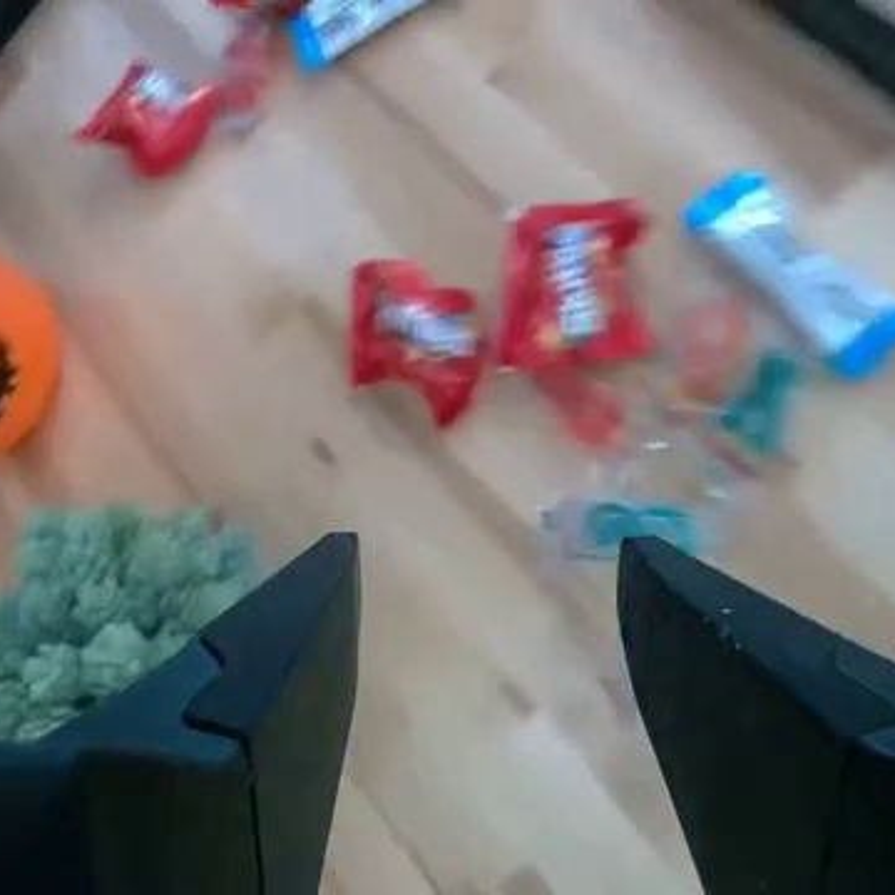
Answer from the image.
What direction, left or right, puts the gripper in line with the red packet at (418,344)? Answer in a sentence.

I'd say left.

